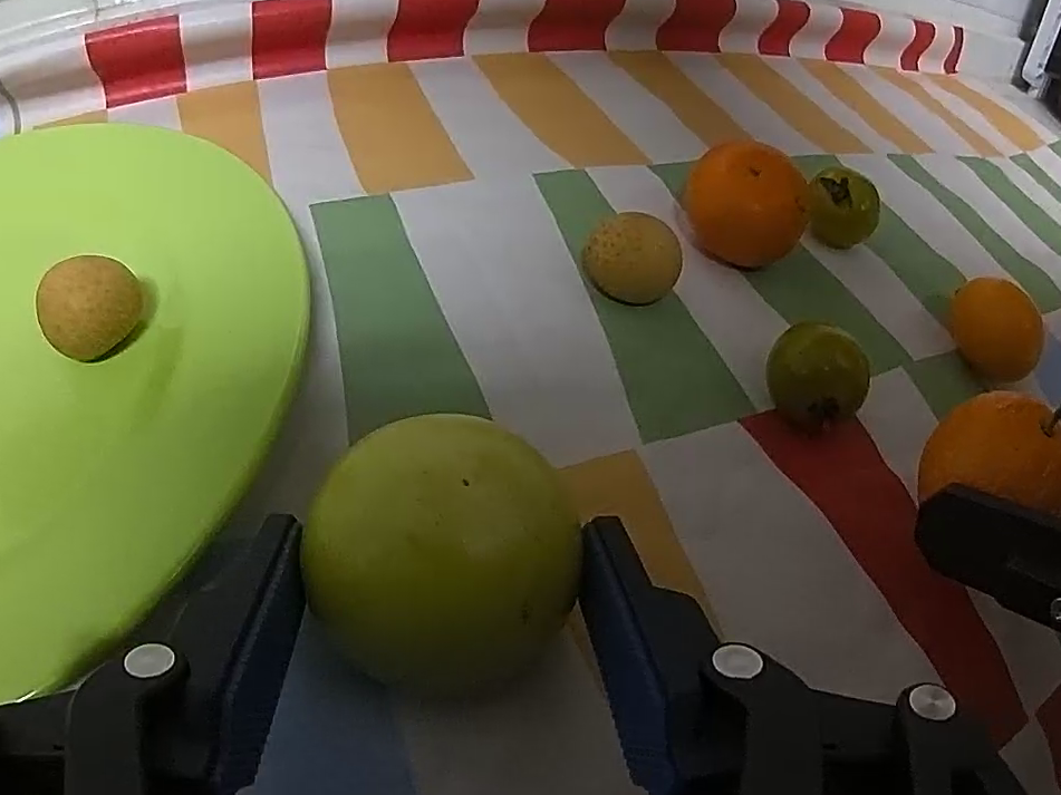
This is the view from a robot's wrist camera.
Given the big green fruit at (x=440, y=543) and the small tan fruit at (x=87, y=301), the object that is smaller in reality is the small tan fruit.
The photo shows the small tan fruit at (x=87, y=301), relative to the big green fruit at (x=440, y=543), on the left.
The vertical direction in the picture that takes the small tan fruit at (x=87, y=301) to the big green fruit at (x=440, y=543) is down.
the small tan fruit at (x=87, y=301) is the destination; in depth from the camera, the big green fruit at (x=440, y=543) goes farther
